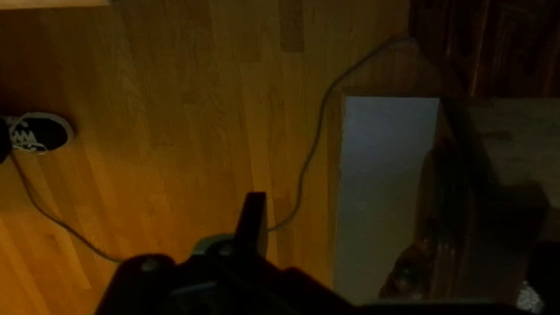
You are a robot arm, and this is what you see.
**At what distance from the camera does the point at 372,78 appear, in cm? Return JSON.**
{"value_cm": 105.3}

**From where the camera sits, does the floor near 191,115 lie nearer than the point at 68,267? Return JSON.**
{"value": true}

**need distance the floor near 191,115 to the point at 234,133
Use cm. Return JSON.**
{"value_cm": 12.6}

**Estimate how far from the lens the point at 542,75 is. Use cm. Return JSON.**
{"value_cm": 26.8}

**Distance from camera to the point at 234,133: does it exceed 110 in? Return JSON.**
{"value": false}

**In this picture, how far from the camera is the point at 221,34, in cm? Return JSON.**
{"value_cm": 105.6}

